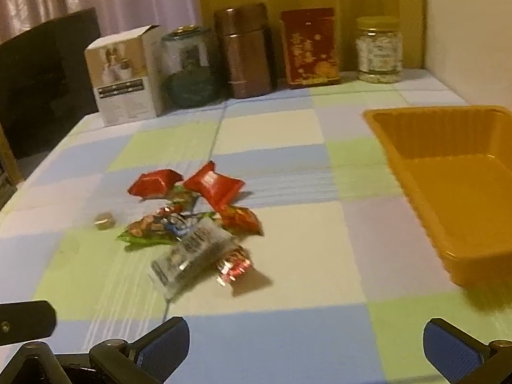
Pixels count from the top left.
[request] Which direction, right or left, would a robot push the snack packet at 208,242 to get it to the orange tray at 502,205?
[reply] Right.
[request] To reach the red candy wrapper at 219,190, does the orange tray at 502,205 need to go left or right, judging by the image?
[reply] Left.
